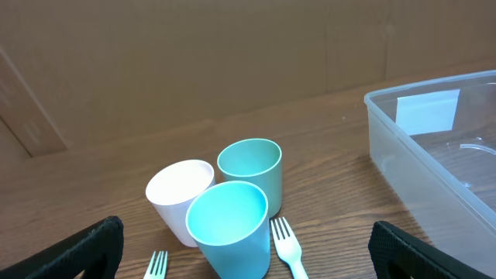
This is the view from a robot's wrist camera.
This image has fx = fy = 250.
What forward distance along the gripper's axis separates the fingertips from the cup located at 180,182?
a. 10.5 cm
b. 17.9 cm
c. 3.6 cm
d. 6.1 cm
b.
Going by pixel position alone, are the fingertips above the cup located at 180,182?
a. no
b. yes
a.
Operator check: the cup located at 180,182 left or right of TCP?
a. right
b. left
b.
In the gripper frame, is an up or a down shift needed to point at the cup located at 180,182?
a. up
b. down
b.
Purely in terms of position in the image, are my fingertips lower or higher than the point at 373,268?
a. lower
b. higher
b.
